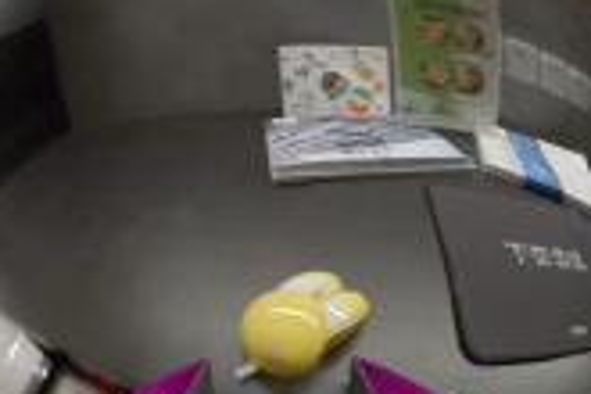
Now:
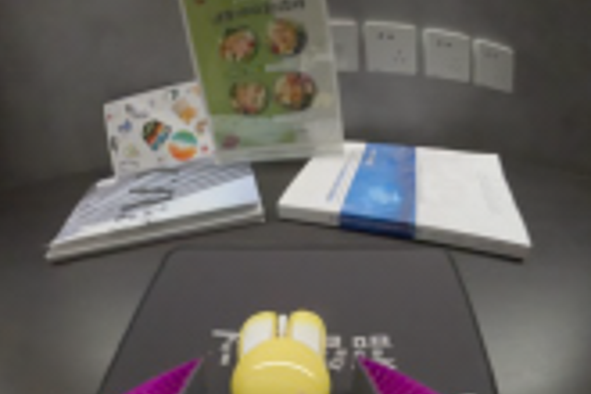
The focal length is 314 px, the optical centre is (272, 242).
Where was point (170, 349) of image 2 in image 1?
[485, 253]
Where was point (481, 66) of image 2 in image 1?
[573, 89]
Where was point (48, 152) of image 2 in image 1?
[175, 88]
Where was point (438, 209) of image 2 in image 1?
[571, 185]
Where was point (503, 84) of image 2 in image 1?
[584, 105]
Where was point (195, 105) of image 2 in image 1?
[374, 68]
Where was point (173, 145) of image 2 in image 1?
[351, 98]
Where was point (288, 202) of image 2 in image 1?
[493, 163]
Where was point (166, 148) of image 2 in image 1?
[343, 100]
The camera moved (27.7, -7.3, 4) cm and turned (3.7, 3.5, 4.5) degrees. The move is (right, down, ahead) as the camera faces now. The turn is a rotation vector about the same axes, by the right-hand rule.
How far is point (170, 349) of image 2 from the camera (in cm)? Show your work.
Same point in image 1: (485, 253)
Lens distortion: too large to triangulate
Depth by eye ≈ 23.0 cm
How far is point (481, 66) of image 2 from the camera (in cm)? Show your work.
Same point in image 1: (573, 89)
Lens distortion: too large to triangulate
Depth by eye ≈ 38.8 cm
